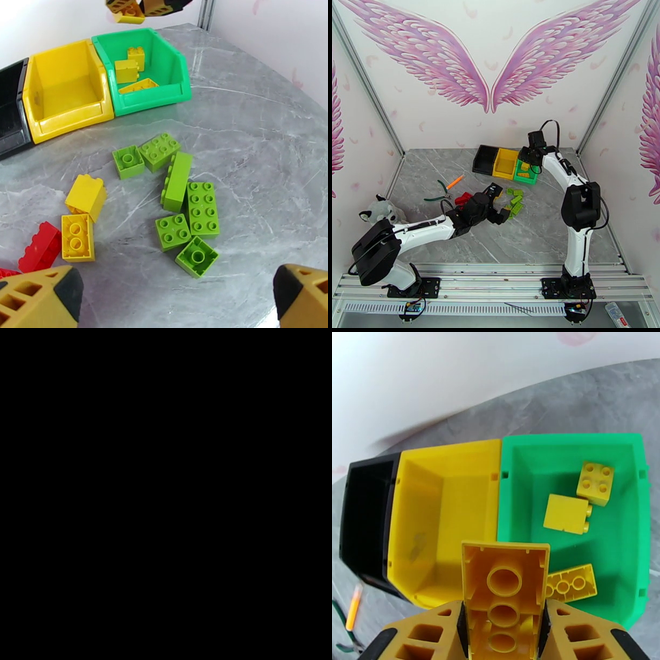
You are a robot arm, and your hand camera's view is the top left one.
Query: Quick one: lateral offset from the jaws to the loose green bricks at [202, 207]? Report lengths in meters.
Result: 0.025 m right
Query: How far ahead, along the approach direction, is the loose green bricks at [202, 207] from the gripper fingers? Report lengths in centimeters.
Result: Approximately 14.1 cm
